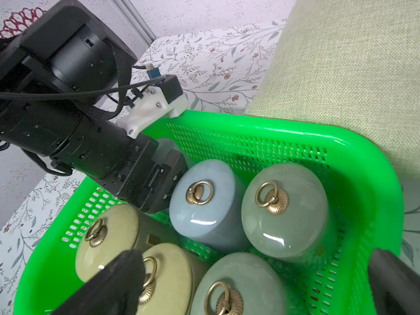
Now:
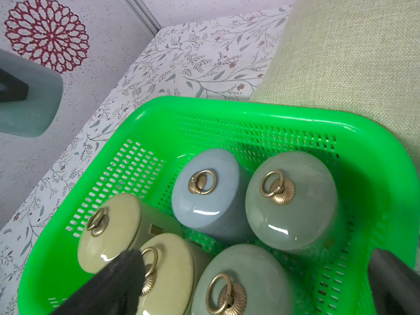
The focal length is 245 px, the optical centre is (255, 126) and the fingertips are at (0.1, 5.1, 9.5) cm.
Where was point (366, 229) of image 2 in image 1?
[355, 237]
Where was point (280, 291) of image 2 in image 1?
[275, 297]
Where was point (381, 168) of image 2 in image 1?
[368, 179]
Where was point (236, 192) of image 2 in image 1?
[232, 202]
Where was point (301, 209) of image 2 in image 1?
[294, 218]
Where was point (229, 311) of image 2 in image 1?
out of view
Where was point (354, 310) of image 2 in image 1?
[345, 314]
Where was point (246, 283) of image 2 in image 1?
[243, 289]
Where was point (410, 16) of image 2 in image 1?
[393, 38]
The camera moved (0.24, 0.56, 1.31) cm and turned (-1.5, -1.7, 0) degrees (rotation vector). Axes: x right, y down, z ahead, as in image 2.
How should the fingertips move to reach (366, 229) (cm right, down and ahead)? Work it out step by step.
In image 1: (355, 237)
Lens distortion: small
With the camera's turn undone = (355, 237) rotated by (1.5, 1.7, 0) degrees = (362, 231)
Disparity in x = 362 - 366 = -4 px, too small to triangulate
Estimated depth ≈ 23.9 cm
Right of the camera ≈ 10.8 cm
Down from the camera ≈ 9.4 cm
Offset = (right, down, depth) - fingertips = (10.8, 9.4, 23.9) - (0.1, 5.1, 9.5) = (10.7, 4.3, 14.4) cm
Between the fingers? no
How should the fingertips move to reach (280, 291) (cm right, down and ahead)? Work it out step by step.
In image 1: (275, 297)
Lens distortion: small
With the camera's turn undone = (275, 297) rotated by (1.5, 1.7, 0) degrees = (282, 288)
Disparity in y = 288 - 291 = -3 px, too small to triangulate
Estimated depth ≈ 16.9 cm
Right of the camera ≈ 1.7 cm
Down from the camera ≈ 10.7 cm
Offset = (right, down, depth) - fingertips = (1.7, 10.7, 16.9) - (0.1, 5.1, 9.5) = (1.6, 5.6, 7.4) cm
Between the fingers? no
